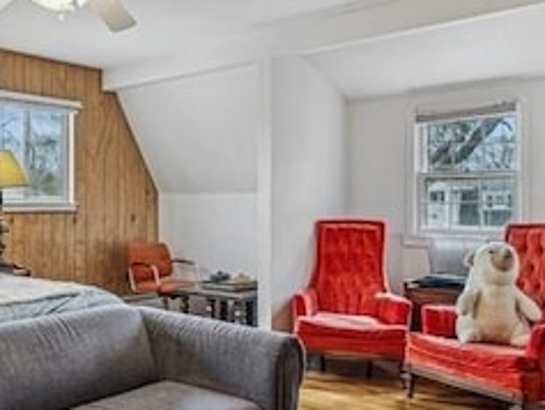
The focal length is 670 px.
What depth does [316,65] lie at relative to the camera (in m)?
5.19

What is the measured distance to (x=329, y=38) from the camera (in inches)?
181

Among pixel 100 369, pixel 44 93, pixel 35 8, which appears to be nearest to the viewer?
pixel 100 369

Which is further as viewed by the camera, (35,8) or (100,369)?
(35,8)

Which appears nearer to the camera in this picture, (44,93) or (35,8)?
(35,8)

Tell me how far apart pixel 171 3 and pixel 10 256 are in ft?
7.43

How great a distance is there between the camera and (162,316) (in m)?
3.03

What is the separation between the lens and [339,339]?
183 inches

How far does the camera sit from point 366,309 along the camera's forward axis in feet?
16.5

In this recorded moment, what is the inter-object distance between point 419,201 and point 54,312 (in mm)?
3361

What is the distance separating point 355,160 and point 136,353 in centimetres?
333

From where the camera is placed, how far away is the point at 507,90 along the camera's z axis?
5.17m

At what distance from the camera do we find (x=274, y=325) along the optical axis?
4.93 metres

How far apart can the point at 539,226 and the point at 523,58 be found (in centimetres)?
108

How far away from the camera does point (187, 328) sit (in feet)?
9.51

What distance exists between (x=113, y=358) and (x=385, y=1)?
2794 mm

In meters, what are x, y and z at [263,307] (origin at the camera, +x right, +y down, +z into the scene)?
(-0.10, 0.74, 4.92)

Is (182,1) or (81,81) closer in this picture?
(182,1)

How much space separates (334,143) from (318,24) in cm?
122

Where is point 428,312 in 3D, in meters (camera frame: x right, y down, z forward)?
(0.92, 0.68, 4.53)

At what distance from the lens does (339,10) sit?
4528 mm

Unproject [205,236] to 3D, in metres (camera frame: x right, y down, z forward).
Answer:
(-0.63, 0.29, 6.11)

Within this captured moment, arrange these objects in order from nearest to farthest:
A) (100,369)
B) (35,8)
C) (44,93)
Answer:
(100,369)
(35,8)
(44,93)
